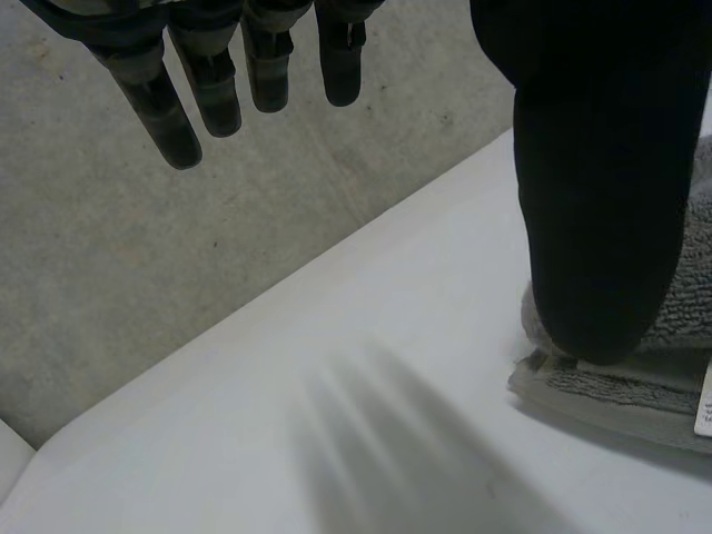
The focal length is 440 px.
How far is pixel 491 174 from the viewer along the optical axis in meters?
0.592

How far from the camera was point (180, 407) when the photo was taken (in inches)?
17.58

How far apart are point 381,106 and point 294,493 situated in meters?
0.576

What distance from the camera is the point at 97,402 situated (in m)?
0.613

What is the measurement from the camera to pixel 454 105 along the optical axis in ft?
2.359

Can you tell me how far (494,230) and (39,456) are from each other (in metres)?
0.616

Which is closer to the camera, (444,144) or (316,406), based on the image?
(316,406)

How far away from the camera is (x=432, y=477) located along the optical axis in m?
0.217

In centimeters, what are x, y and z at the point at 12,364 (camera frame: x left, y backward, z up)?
(45.5, -57.3, -12.4)

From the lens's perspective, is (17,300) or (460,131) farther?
(460,131)

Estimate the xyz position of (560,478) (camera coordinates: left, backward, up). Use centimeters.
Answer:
(-8.6, -18.4, -8.9)

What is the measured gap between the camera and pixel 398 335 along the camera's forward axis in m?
0.353

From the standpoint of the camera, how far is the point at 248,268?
2.145 feet

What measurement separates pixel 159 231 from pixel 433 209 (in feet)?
1.238

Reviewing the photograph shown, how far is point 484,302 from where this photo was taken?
0.331 metres

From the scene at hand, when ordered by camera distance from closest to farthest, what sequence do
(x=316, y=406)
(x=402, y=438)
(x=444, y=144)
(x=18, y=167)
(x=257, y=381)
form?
(x=402, y=438), (x=316, y=406), (x=257, y=381), (x=18, y=167), (x=444, y=144)

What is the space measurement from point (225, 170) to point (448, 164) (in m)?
0.362
